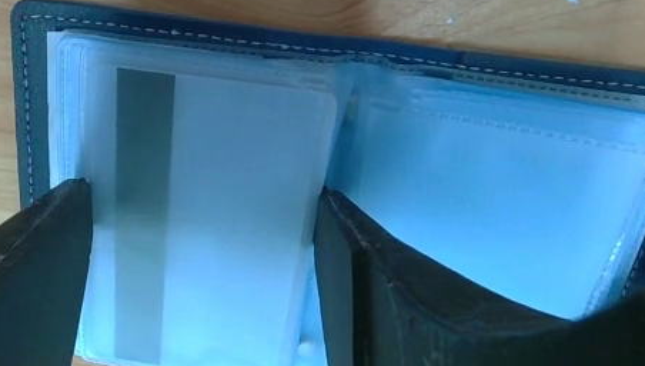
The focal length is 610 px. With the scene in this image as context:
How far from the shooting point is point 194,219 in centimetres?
14.6

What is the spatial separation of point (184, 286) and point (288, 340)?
0.104 feet

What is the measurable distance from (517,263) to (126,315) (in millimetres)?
100

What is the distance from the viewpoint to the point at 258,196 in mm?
143

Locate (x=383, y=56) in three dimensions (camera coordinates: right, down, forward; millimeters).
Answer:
(13, -29, 139)

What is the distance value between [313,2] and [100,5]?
0.157 ft

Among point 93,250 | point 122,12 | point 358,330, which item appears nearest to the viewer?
point 358,330

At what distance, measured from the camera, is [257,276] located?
6.11 inches

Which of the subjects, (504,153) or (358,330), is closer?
(358,330)

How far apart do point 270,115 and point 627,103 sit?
0.259ft

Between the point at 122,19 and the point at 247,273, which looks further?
the point at 247,273

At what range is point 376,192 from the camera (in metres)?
0.149

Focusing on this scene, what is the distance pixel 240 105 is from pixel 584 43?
0.076 meters

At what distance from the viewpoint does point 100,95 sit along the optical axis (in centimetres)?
12.9

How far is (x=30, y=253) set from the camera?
97mm

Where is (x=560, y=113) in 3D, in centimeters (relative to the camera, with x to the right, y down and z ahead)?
(5.1, -1.6, 14.3)

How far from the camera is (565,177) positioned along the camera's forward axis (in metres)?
0.150

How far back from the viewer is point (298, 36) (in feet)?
0.448

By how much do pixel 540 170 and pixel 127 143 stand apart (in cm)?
9.4

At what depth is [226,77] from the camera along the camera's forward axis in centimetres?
12.8

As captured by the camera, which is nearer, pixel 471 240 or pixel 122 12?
pixel 122 12

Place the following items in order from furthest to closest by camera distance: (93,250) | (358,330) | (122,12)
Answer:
(93,250) → (122,12) → (358,330)

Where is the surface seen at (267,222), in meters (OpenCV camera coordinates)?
(-0.013, 0.009, 0.146)
